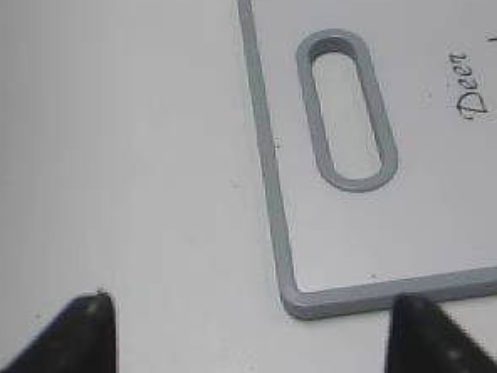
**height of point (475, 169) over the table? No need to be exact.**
0.00 metres.

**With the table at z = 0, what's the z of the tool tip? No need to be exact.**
0.22 metres.

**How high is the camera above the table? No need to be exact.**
0.33 metres.

